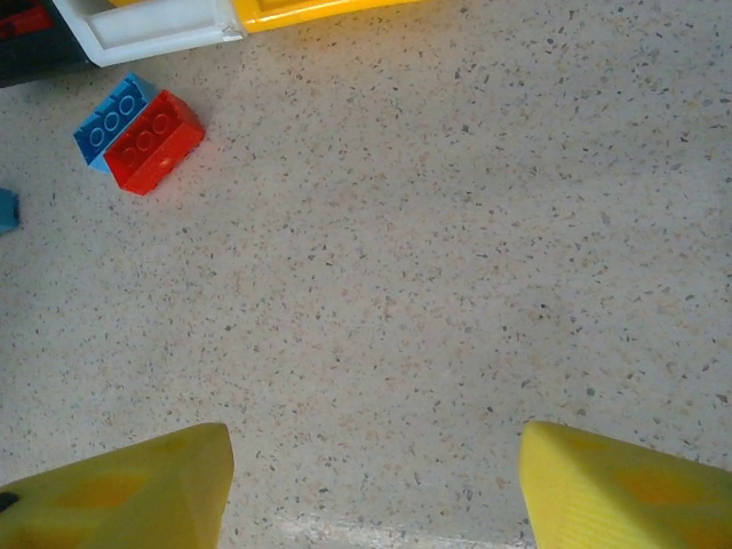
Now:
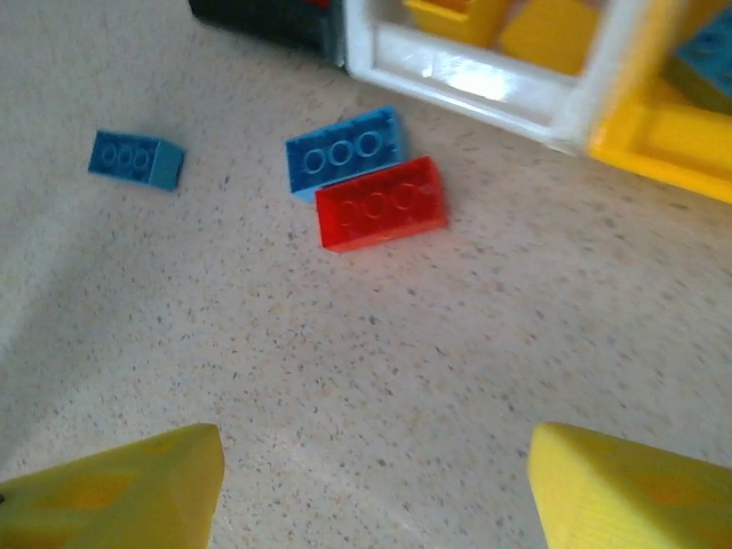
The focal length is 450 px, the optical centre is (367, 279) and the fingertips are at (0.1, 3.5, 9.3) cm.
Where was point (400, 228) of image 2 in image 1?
[163, 143]
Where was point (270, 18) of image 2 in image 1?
[29, 55]
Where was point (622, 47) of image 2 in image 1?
out of view
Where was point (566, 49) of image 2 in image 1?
out of view
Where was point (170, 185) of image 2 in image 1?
[13, 224]
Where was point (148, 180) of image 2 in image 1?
out of view
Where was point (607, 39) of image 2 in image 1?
out of view
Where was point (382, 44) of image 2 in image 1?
[98, 28]
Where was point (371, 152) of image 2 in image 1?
[130, 109]
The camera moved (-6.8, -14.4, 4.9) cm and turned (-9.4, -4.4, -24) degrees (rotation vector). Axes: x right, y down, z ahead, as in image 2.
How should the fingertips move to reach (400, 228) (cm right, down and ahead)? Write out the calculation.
Match in image 1: (163, 143)
Lens distortion: small
With the camera's turn undone = (163, 143) rotated by (9.4, 4.4, 24) degrees = (279, -6)
Parallax in y = -6 - 228 = -234 px
Pixels from centre = -6 - 279 = -285 px
Depth = (focal length × move down - pixels from centre × move ahead) / parallax = (450 × (-14.4) - (-285) × 4.9) / (-234) = (-6480 - (-1396.5)) / (-234) = -5083.5 / (-234) = 21.7 cm
Right of the camera = (x - centre x) × depth / focal length = (400 - 367) × 21.7 / 450 = 1.6 cm
Down from the camera = (y - centre y) × depth / focal length = (228 - 279) × 21.7 / 450 = -2.5 cm
From the fingertips = (right, down, depth) - fingertips = (1.6, -2.5, 21.7) - (0.1, 3.5, 9.3) = (1.5, -6.0, 12.4) cm
Between the fingers? no
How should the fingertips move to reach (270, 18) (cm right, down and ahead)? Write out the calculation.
Match in image 1: (29, 55)
Lens distortion: small
With the camera's turn undone = (29, 55) rotated by (9.4, 4.4, 24) degrees = (184, -157)
Parallax in y = -157 - 18 = -175 px
Pixels from centre = -157 - 279 = -436 px
Depth = (focal length × move down - pixels from centre × move ahead) / parallax = (450 × (-14.4) - (-436) × 4.9) / (-175) = (-6480 - (-2136.4)) / (-175) = -4343.6 / (-175) = 24.8 cm
Right of the camera = (x - centre x) × depth / focal length = (270 - 367) × 24.8 / 450 = -5.3 cm
Down from the camera = (y - centre y) × depth / focal length = (18 - 279) × 24.8 / 450 = -14.4 cm
From the fingertips = (right, down, depth) - fingertips = (-5.3, -14.4, 24.8) - (0.1, 3.5, 9.3) = (-5.4, -17.9, 15.5) cm
Between the fingers? no
